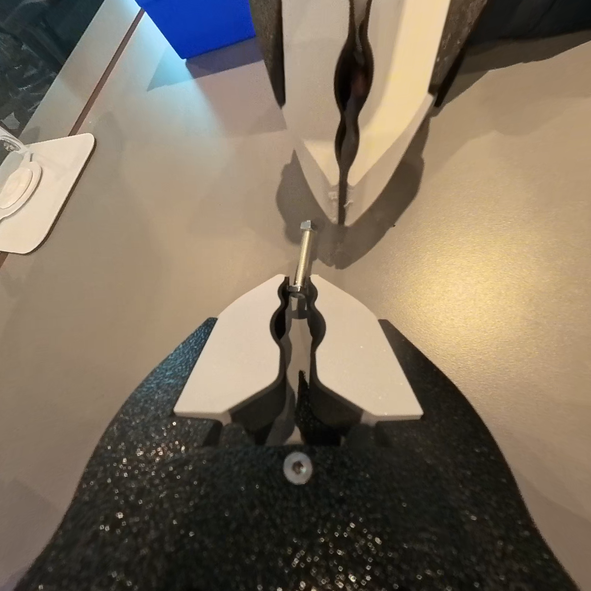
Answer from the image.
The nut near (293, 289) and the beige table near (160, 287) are 12.7 cm apart.
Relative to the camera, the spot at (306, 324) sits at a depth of 14.6 cm.
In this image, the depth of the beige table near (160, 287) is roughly 19.5 cm.
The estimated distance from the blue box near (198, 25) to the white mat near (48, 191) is 25.7 cm.
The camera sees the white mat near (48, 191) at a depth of 30.2 cm.
